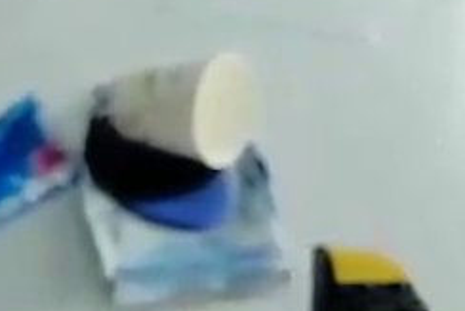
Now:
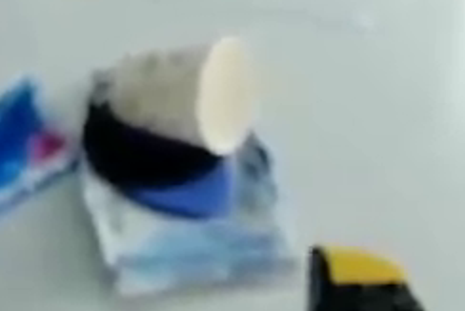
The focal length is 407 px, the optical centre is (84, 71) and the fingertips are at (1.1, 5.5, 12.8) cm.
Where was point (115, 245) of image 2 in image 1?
[114, 256]
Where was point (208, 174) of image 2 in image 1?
[206, 186]
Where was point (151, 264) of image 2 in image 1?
[149, 275]
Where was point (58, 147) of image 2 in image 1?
[60, 161]
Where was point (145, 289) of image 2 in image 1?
[143, 299]
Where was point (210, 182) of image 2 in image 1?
[208, 194]
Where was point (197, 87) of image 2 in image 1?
[194, 104]
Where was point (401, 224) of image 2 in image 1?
[398, 233]
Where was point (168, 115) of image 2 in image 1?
[166, 130]
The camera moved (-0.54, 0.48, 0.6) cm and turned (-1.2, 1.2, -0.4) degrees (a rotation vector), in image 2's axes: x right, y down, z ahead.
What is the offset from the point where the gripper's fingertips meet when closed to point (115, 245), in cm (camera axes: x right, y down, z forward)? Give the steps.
Same point in image 1: (114, 256)
Lens distortion: noticeable, but triangulation still works here
Corrected for the turn = (114, 256) rotated by (1.2, -1.2, 0.4) degrees = (104, 246)
Shift in x = 104 - 115 = -11 px
Pixels from centre = 104 - 84 = 20 px
Depth = (focal length * move right - pixels from centre * move ahead) / shift = (407 * (-0.54) - 20 * 0.6) / (-11) = (-219.78 - 12) / (-11) = -231.78 / (-11) = 21.1 cm
Right of the camera ≈ 1.7 cm
Down from the camera ≈ 9.6 cm
From the fingertips = (right, down, depth) - fingertips = (1.7, 9.6, 21.1) - (1.1, 5.5, 12.8) = (0.6, 4.1, 8.3) cm
If I closed now, would that point be between the fingertips? no
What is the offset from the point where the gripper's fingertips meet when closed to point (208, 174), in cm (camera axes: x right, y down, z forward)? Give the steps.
Same point in image 1: (206, 186)
Lens distortion: too large to triangulate
Depth by eye ≈ 24.6 cm
Right of the camera ≈ 7.9 cm
Down from the camera ≈ 6.6 cm
From the fingertips = (right, down, depth) - fingertips = (7.9, 6.6, 24.6) - (1.1, 5.5, 12.8) = (6.8, 1.1, 11.8) cm
If I closed now, would that point be between the fingertips? no
